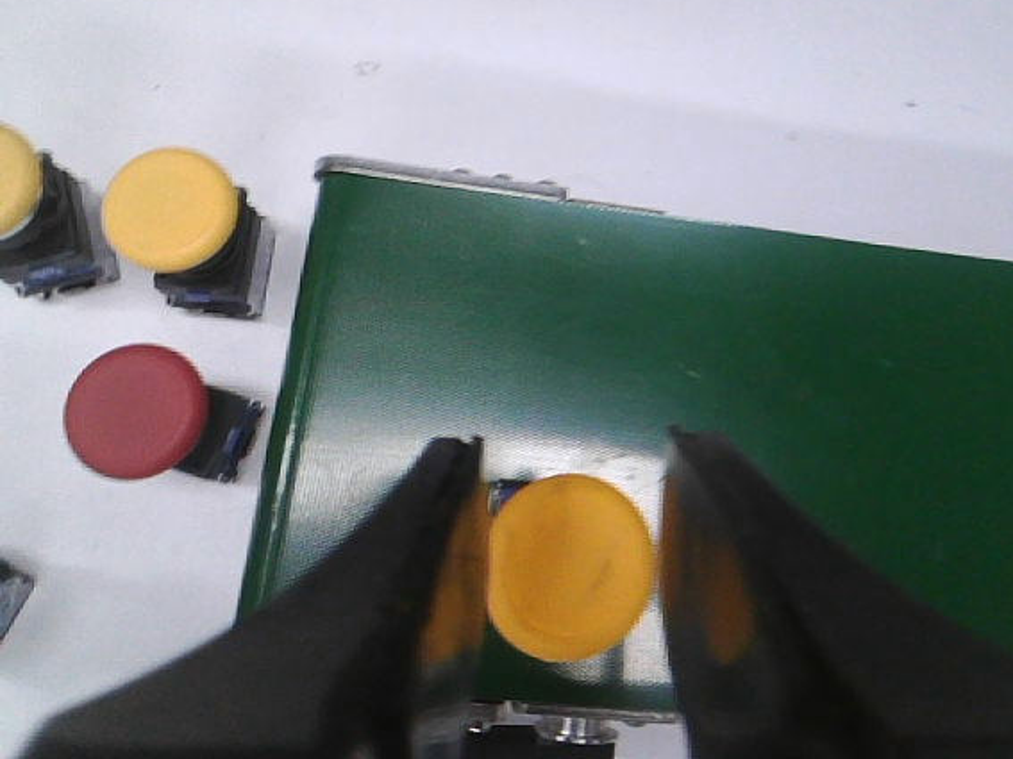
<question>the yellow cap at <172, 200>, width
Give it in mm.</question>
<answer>37 millimetres.</answer>
